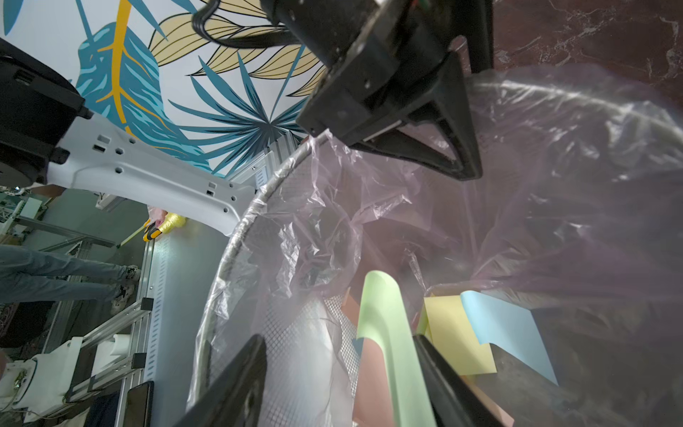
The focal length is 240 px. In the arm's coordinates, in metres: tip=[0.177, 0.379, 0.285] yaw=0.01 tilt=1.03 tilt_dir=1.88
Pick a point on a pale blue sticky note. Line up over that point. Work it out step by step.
Pale blue sticky note: at (503, 323)
Going straight down, the gripper lands at: (429, 349)
Error right in the picture ≈ 0.077 m
Error up in the picture ≈ 0.018 m
Picture right, in the arm's axes = (cos(yaw), sin(yaw)) = (cos(0.01), sin(0.01)) = (1.000, 0.010)
Picture up, in the arm's axes = (-sin(yaw), cos(yaw)) = (-0.010, 1.000)
Move = error right × picture right + error up × picture up = 0.077 × (1.000, 0.010) + 0.018 × (-0.010, 1.000) = (0.077, 0.019) m
Goal = tip + move = (0.177, 0.379) + (0.077, 0.019) = (0.254, 0.398) m
Length of the move = √(0.077² + 0.019²) = 0.079 m
Lined up before the move (within 0.02 m)? 0.079 ≥ 0.02, so no
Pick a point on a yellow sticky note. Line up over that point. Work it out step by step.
Yellow sticky note: at (468, 356)
Going straight down, the gripper lands at: (429, 349)
Error right in the picture ≈ 0.044 m
Error up in the picture ≈ -0.005 m
Picture right, in the arm's axes = (cos(yaw), sin(yaw)) = (cos(0.01), sin(0.01)) = (1.000, 0.010)
Picture up, in the arm's axes = (-sin(yaw), cos(yaw)) = (-0.010, 1.000)
Move = error right × picture right + error up × picture up = 0.044 × (1.000, 0.010) + (-0.005) × (-0.010, 1.000) = (0.044, -0.005) m
Goal = tip + move = (0.177, 0.379) + (0.044, -0.005) = (0.221, 0.374) m
Length of the move = √(0.044² + (-0.005)²) = 0.044 m
Lined up before the move (within 0.02 m)? 0.044 ≥ 0.02, so no
